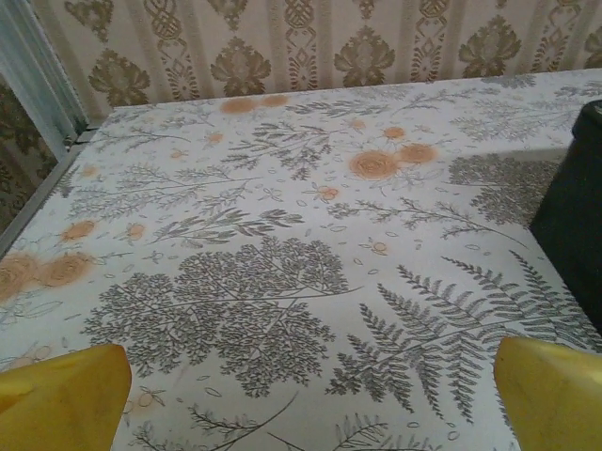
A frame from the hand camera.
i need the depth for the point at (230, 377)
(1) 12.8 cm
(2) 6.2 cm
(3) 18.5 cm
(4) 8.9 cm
(3)
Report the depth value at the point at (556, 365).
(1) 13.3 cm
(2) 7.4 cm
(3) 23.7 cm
(2)
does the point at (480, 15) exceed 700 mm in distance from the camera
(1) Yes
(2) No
(2)
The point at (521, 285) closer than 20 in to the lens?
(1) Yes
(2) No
(1)
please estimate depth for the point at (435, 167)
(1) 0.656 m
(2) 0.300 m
(2)
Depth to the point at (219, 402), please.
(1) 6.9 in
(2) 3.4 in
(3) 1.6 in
(1)
